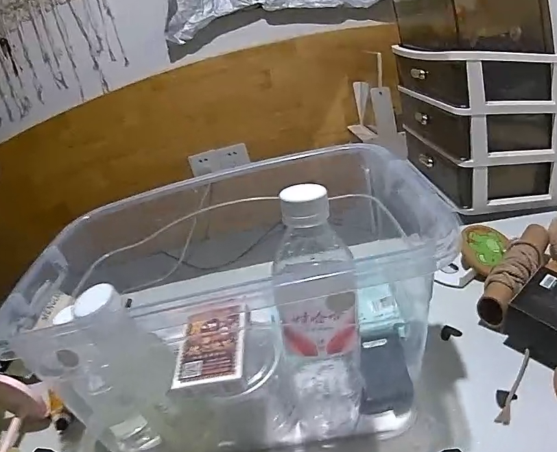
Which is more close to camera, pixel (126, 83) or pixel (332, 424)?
Pixel (332, 424).
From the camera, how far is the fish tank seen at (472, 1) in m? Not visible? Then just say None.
Approximately 0.567 metres.
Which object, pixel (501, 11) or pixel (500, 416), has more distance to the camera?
Pixel (501, 11).
